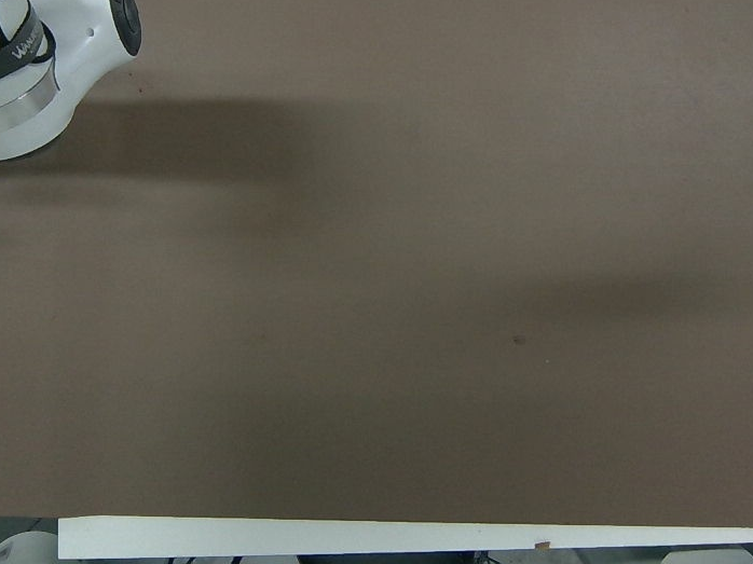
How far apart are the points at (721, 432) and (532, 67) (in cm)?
46.6
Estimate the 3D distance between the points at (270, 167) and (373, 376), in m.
0.267
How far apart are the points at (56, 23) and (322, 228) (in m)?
0.381
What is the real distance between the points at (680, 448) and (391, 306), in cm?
36.0
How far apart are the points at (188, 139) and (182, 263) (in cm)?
14.3
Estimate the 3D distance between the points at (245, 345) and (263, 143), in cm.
23.2
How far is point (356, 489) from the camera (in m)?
0.818
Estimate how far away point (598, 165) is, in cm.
85.2
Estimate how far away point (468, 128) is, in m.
0.854
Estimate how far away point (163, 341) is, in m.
0.838
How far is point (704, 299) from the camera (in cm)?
84.1
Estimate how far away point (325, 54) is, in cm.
86.9
